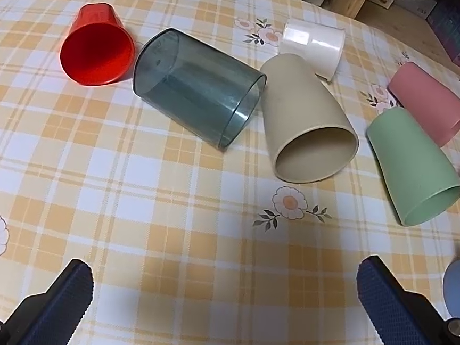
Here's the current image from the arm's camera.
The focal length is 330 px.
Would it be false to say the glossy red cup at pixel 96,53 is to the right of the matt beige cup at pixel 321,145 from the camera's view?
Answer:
yes
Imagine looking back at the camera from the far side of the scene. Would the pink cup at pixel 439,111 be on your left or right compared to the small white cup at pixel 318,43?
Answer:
left
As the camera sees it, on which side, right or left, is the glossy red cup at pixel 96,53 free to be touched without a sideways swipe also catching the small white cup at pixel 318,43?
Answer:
left
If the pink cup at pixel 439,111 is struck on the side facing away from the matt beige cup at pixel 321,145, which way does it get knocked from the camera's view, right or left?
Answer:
left
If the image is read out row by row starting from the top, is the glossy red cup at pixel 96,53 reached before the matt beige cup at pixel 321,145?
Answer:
yes
